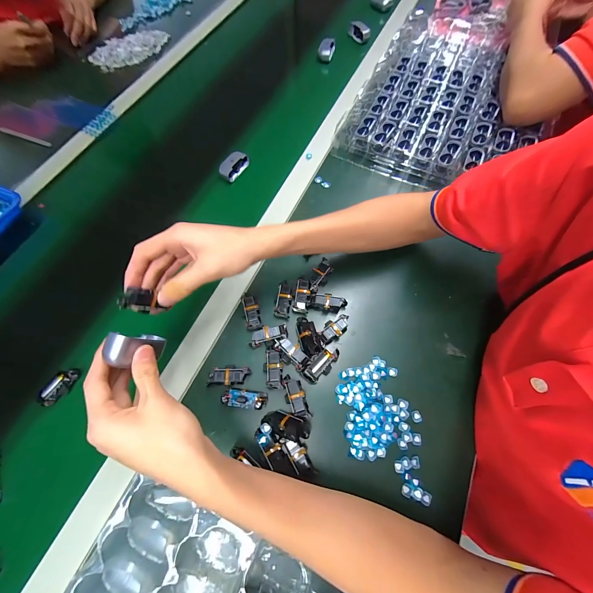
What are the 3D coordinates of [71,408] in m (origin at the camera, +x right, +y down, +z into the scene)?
(-0.351, 0.175, 0.415)

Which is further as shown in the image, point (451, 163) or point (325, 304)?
point (451, 163)

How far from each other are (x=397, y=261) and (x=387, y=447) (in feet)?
0.821

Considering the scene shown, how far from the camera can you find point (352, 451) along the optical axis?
31.0 cm

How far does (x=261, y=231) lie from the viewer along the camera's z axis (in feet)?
0.958

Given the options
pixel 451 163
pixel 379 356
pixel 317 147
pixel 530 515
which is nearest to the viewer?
pixel 530 515

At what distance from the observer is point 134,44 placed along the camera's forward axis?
64.1cm

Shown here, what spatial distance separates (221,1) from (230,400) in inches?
42.47

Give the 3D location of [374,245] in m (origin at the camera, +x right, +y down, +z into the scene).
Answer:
(0.103, -0.068, 0.353)

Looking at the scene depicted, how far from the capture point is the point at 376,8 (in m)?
0.703

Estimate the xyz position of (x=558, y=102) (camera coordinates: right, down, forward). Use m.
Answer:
(0.414, -0.307, 0.420)

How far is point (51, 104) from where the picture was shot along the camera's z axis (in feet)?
2.311

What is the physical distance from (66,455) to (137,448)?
1.028 ft

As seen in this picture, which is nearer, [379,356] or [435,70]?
[379,356]

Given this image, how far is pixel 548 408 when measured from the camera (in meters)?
0.203

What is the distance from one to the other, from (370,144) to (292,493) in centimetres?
51.4

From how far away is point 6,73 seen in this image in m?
0.614

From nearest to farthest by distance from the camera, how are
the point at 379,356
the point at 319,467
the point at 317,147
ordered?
the point at 319,467 < the point at 379,356 < the point at 317,147

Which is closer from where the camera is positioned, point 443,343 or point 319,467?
point 319,467

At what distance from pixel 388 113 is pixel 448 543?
616mm

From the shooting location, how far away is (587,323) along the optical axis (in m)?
0.173

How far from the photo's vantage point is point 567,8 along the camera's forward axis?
56.8 cm

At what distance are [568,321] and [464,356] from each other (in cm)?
18.5
